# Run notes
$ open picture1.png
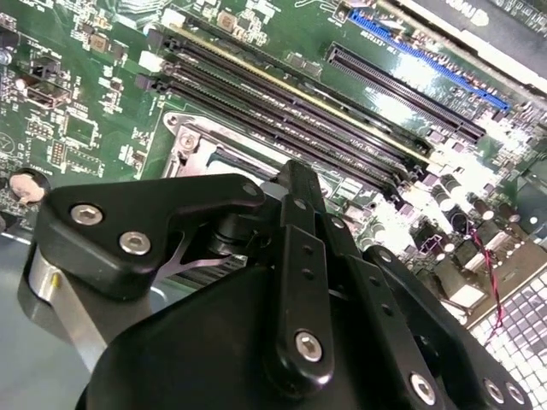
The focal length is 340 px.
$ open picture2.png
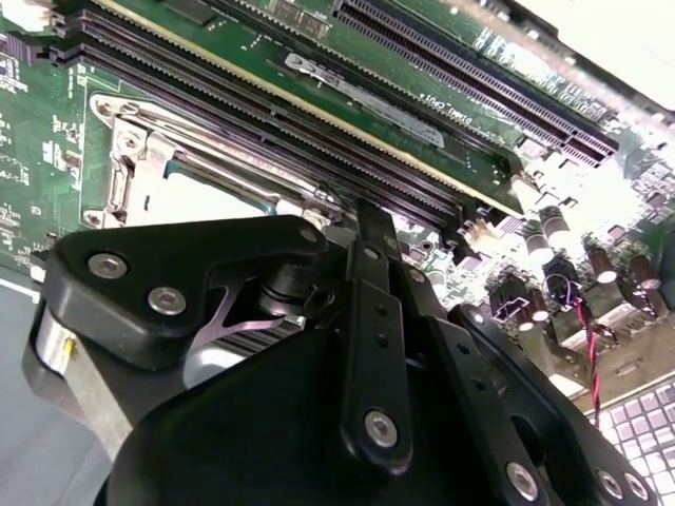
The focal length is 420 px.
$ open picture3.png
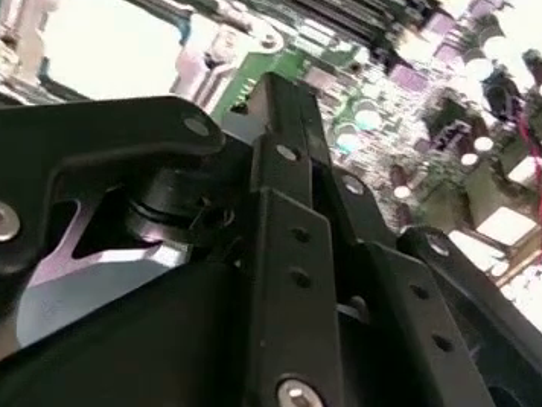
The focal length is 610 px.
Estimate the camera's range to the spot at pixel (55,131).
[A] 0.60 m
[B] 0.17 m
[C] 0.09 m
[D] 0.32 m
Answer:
C
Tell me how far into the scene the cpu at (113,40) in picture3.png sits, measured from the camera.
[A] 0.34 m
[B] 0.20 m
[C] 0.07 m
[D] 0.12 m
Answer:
B
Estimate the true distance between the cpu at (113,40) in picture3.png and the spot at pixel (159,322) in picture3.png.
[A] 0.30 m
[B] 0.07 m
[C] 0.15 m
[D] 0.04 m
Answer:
C
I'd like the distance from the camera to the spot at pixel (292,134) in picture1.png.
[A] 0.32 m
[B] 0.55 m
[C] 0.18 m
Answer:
C
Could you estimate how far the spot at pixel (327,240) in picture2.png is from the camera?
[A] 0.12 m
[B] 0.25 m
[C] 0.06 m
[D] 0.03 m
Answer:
A
